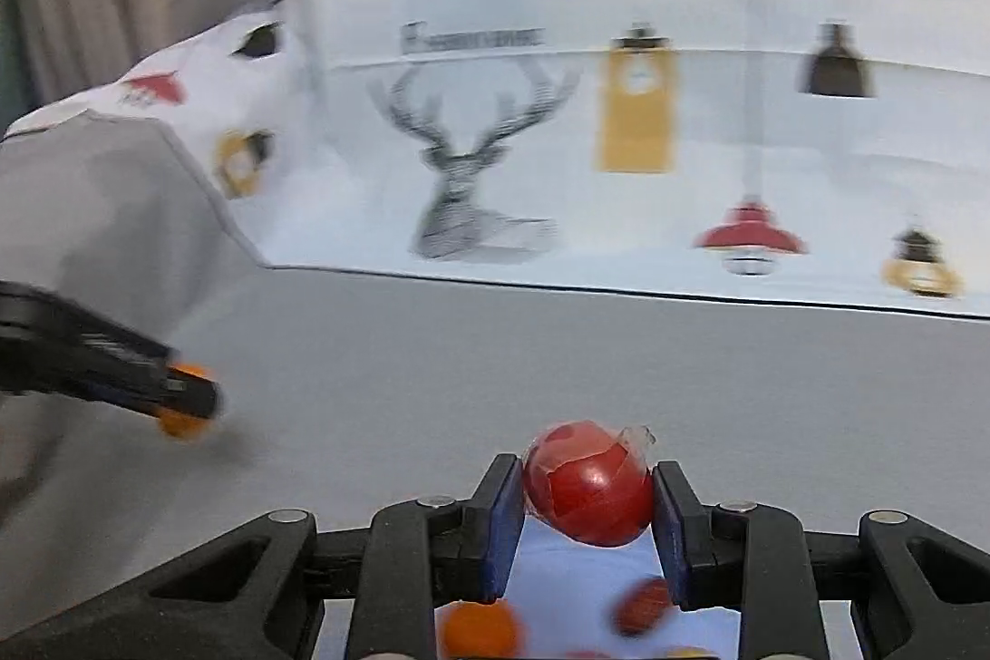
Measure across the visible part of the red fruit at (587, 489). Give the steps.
True size ≈ 2.6 cm
Edge pixels: (587, 544), (588, 421)
Size in pixels = √((588 − 587)² + (544 − 421)²) = 123 px
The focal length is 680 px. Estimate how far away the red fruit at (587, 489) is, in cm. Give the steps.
Depth = focal length × true size ÷ size in pixels = 680 × 2.6 ÷ 123 = 14.4 cm
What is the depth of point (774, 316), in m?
0.458
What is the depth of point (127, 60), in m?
0.820
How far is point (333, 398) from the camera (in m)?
0.419
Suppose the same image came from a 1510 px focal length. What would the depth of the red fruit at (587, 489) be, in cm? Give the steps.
Depth = focal length × true size ÷ size in pixels = 1510 × 2.6 ÷ 123 = 31.9 cm
